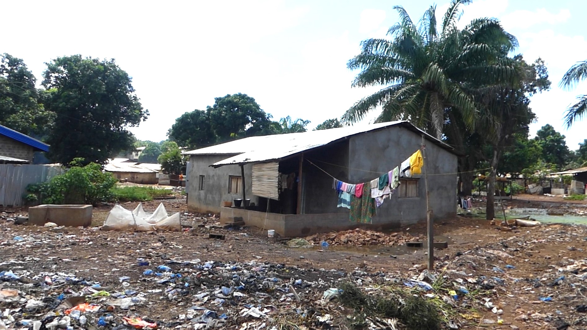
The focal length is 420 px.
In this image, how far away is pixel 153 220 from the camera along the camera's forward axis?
11.7 m

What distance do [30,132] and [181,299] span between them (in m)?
24.3

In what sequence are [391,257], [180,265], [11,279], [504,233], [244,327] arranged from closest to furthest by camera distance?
[244,327]
[11,279]
[180,265]
[391,257]
[504,233]

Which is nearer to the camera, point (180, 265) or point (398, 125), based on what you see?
point (180, 265)

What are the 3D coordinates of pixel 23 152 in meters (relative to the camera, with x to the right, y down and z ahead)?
(-11.65, -0.52, 18.12)

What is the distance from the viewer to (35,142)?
18.1 metres

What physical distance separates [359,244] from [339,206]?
1.43 m

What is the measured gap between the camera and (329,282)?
6.30 m

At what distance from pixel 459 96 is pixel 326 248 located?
10892 millimetres

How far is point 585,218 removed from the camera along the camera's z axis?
18.6 meters

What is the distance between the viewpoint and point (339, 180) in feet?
41.6

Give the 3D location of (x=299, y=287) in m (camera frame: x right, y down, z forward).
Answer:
(0.08, 1.75, 6.00)

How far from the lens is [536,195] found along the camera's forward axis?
36.3 m

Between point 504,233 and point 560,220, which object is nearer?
point 504,233

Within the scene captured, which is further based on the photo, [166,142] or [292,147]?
[166,142]

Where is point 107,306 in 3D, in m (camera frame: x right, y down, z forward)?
(-2.15, 1.63, 4.86)

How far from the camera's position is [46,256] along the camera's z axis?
7.39m

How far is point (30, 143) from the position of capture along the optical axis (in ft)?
58.7

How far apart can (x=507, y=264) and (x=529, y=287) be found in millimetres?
1712

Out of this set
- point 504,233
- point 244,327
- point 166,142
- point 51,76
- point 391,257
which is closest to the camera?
point 244,327

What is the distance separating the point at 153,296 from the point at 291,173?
9417 millimetres

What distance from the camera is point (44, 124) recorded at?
83.1 ft

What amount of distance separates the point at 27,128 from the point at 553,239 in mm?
25711
